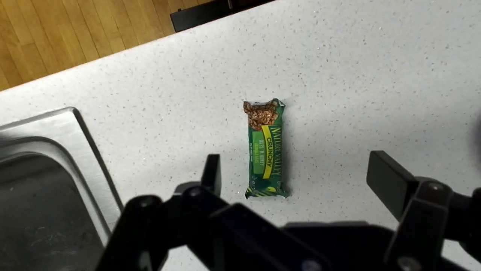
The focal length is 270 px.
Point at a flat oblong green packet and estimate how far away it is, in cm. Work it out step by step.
Pixel: (265, 150)
Opposite edges: (263, 102), (266, 196)
Apparent size = sqrt((266 - 263)^2 + (196 - 102)^2) = 94 px
Physical size: about 11.6 cm
Depth = focal length * physical size / apparent size = 270 * 11.6 / 94 = 33.3 cm
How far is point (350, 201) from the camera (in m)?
0.366
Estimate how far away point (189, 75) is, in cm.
33.3
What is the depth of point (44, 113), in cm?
34.0
